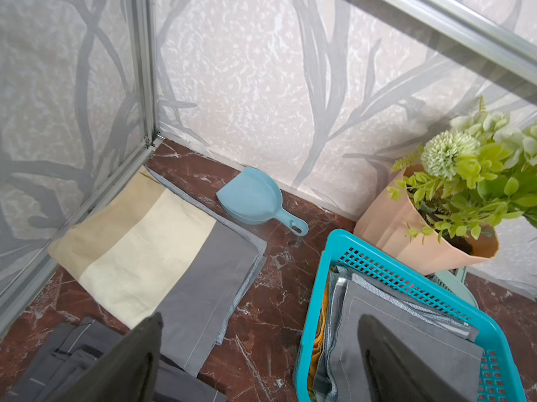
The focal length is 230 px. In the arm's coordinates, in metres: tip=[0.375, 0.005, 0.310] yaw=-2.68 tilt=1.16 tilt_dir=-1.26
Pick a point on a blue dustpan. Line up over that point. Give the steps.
Blue dustpan: at (249, 197)
Going straight down, the gripper lands at: (193, 369)
Gap right in the picture ~ 0.075 m
Gap up in the picture ~ 0.304 m
Picture right, in the arm's axes = (cos(yaw), sin(yaw)) = (cos(-2.68), sin(-2.68)) = (-0.895, -0.445)
Picture up, in the arm's axes = (-sin(yaw), cos(yaw)) = (0.445, -0.895)
Move = gap right * picture right + gap up * picture up = 0.075 * (-0.895, -0.445) + 0.304 * (0.445, -0.895) = (0.068, -0.305) m
Target = tip + move = (0.375, 0.005) + (0.068, -0.305) = (0.443, -0.300) m
Length of the move = sqrt(0.068**2 + (-0.305)**2) = 0.312 m
Lined up before the move (within 0.02 m)? 0.312 >= 0.02, so no
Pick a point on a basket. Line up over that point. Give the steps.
Basket: at (348, 252)
Going straight down, the gripper lands at: (193, 369)
Gap right in the picture ~ 0.250 m
Gap up in the picture ~ 0.170 m
Picture right, in the arm's axes = (cos(yaw), sin(yaw)) = (cos(-2.68), sin(-2.68)) = (-0.895, -0.445)
Picture up, in the arm's axes = (-sin(yaw), cos(yaw)) = (0.445, -0.895)
Move = gap right * picture right + gap up * picture up = 0.250 * (-0.895, -0.445) + 0.170 * (0.445, -0.895) = (-0.148, -0.263) m
Target = tip + move = (0.375, 0.005) + (-0.148, -0.263) = (0.227, -0.258) m
Length of the move = sqrt((-0.148)**2 + (-0.263)**2) = 0.302 m
Lined up before the move (within 0.02 m)? 0.302 >= 0.02, so no
